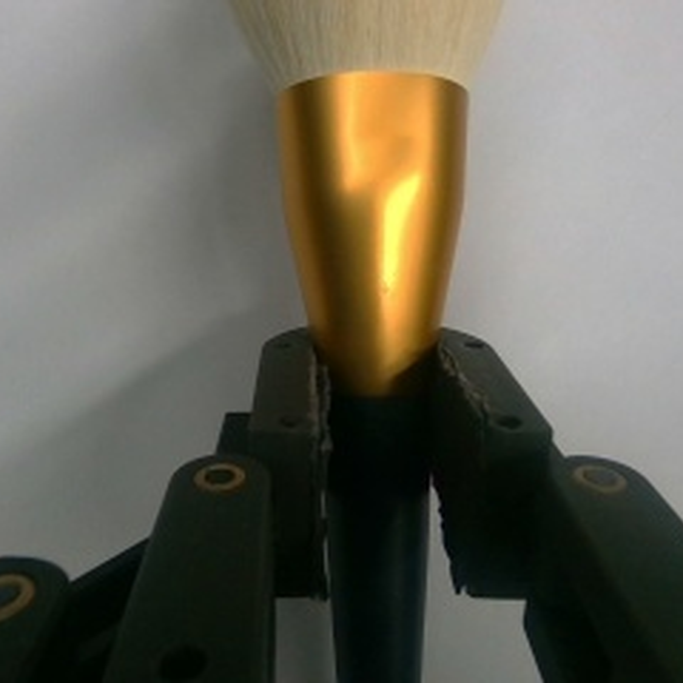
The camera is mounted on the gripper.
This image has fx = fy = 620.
| the gold ferrule at (371,123) span | 4 centimetres |
| depth of the brush at (365,61) | 7 centimetres |
| the gold ferrule at (371,123) grasp width | 2 centimetres |
